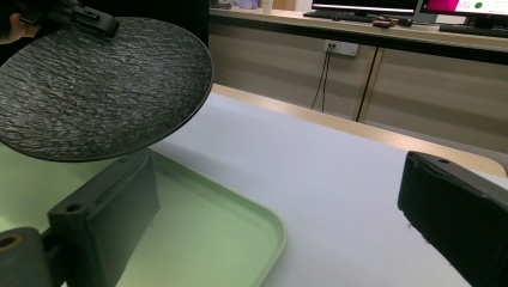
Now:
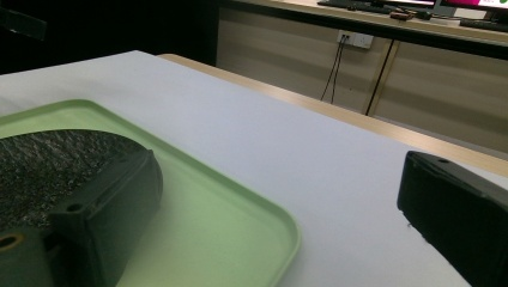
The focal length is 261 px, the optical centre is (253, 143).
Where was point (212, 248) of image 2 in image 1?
[203, 250]
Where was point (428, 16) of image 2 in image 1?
[409, 23]
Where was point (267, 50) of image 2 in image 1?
[257, 62]
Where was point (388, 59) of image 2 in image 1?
[374, 65]
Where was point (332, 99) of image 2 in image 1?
[322, 107]
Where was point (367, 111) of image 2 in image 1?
[357, 117]
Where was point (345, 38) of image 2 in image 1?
[332, 47]
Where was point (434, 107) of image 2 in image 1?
[421, 109]
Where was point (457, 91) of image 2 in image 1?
[442, 93]
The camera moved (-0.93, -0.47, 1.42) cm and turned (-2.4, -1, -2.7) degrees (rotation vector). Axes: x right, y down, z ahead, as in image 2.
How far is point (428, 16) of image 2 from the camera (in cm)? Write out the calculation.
In image 1: (409, 23)
Lens distortion: small
Corrected for the turn = (409, 23) rotated by (2.4, 1, 2.7) degrees = (424, 16)
Disparity in x = 424 − 428 = -4 px, too small to triangulate
Depth ≈ 130.6 cm
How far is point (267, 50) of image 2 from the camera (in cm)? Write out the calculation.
In image 1: (257, 62)
Lens distortion: small
Corrected for the turn = (257, 62) rotated by (2.4, 1, 2.7) degrees = (266, 50)
Disparity in x = 266 − 267 = -1 px, too small to triangulate
Depth ≈ 163.8 cm
